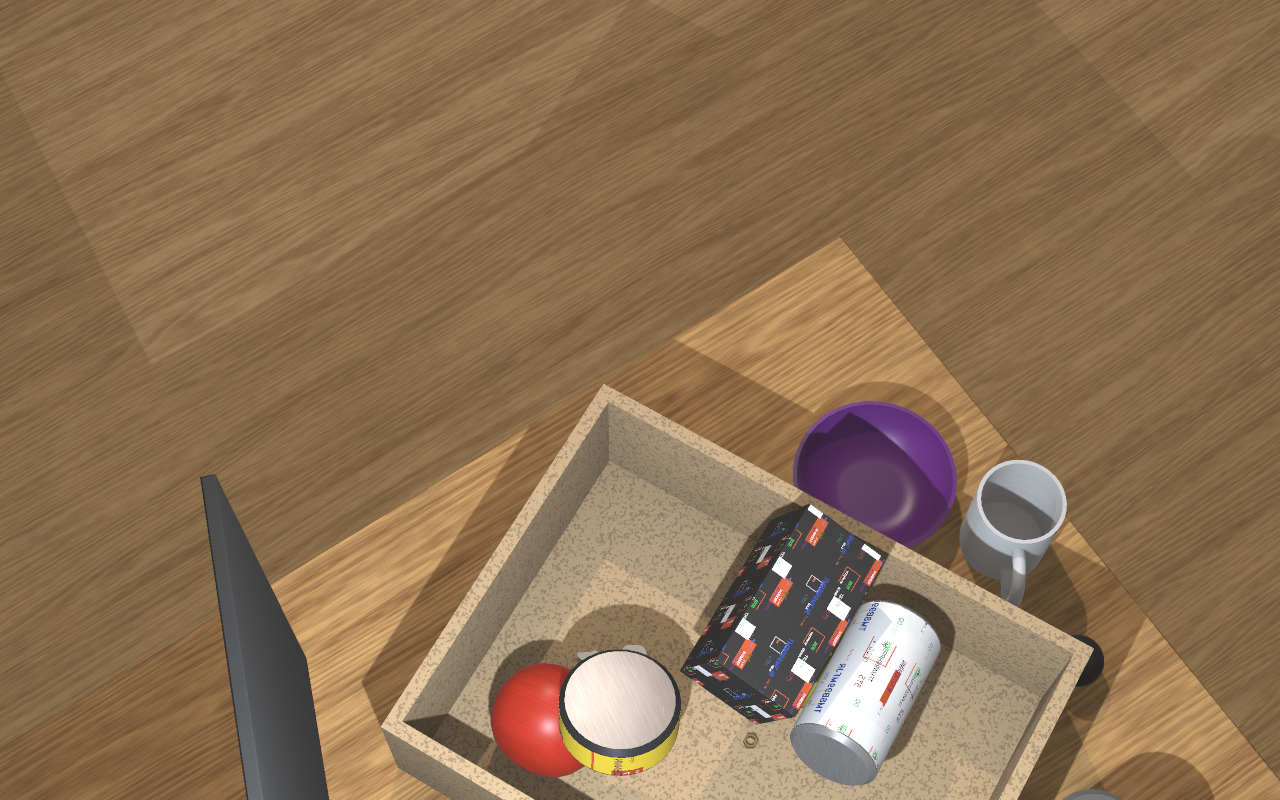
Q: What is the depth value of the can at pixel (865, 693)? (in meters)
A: 1.4
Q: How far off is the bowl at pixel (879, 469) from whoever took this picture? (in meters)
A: 1.6
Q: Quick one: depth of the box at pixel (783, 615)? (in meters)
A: 1.4
